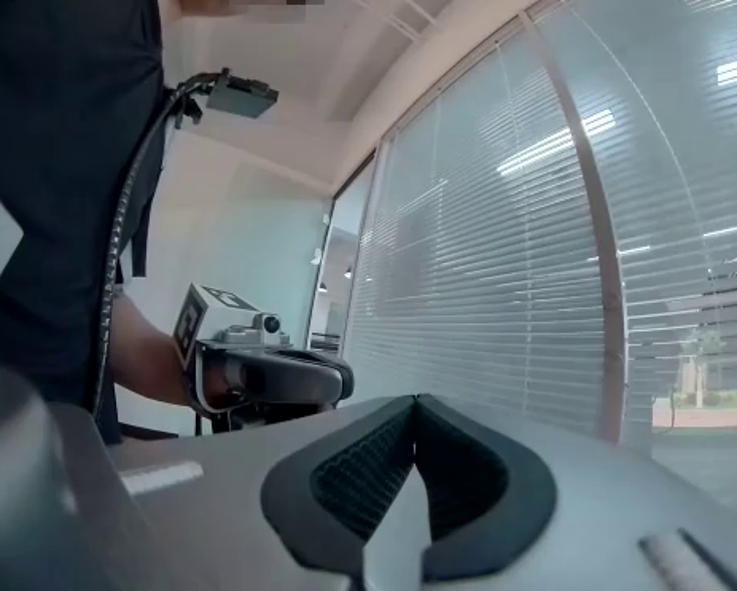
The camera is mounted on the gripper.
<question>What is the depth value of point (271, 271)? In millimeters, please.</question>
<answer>About 1986mm</answer>
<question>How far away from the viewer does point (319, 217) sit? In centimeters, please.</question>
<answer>About 218.9cm</answer>
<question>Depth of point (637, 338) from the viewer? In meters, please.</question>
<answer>About 0.219m</answer>
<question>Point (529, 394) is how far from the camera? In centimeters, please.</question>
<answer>About 39.0cm</answer>
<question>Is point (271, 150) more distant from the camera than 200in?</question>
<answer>No</answer>
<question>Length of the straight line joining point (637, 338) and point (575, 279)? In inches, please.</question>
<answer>About 6.2in</answer>
